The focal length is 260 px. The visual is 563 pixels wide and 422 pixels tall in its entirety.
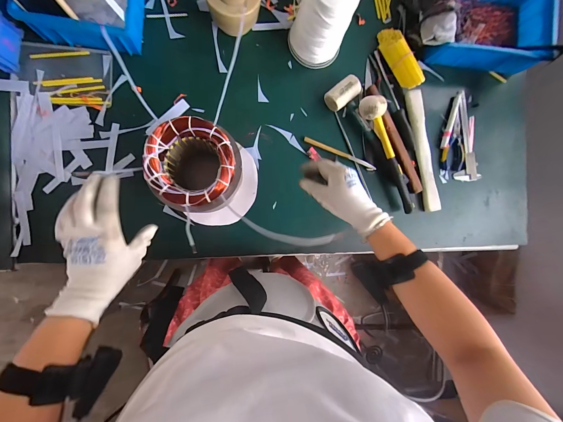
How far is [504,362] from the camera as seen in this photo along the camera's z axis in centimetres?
28.6

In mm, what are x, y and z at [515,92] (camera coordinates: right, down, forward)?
(638, -322, 697)

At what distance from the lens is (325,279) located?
54.98 inches

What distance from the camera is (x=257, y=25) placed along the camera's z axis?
0.594 m

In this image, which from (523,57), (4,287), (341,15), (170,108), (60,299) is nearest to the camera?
(60,299)

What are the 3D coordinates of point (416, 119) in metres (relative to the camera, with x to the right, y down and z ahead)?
(0.334, -0.228, 0.636)

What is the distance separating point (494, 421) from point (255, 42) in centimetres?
72.6

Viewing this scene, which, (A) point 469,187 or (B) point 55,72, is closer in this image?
(B) point 55,72

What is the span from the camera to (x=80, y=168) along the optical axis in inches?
21.44

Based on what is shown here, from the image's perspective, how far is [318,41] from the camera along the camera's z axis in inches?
21.78

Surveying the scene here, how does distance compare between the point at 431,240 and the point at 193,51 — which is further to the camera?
the point at 431,240

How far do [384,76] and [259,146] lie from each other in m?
0.354

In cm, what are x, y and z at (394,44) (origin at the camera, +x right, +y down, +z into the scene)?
(26.4, -39.1, 60.0)

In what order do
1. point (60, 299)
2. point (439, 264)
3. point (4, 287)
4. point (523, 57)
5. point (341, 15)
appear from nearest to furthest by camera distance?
point (60, 299) < point (341, 15) < point (523, 57) < point (439, 264) < point (4, 287)

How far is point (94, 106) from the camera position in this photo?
1.773 feet

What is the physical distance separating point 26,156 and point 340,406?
707 millimetres

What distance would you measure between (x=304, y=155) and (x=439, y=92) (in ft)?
1.528

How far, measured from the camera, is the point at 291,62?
61.2cm

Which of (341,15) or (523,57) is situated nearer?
(341,15)

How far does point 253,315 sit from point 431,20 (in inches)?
28.74

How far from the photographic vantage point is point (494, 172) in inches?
28.37

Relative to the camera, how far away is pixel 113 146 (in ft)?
1.806

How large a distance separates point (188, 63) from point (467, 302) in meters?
0.682
